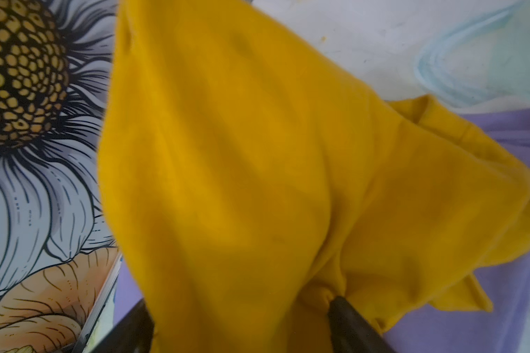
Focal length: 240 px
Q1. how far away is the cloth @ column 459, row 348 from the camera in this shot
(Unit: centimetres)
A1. Approximately 11.3 centimetres

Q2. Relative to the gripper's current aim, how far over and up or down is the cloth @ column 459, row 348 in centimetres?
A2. Right: 10.5 centimetres, down: 3.2 centimetres

